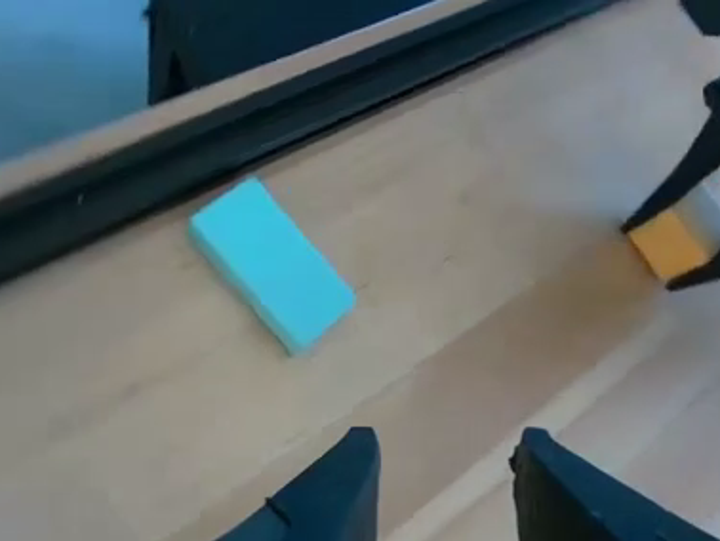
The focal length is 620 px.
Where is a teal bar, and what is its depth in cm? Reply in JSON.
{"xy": [273, 265], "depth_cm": 22.5}
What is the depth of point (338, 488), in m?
0.079
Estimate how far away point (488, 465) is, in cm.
25.5
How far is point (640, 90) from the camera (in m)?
0.340
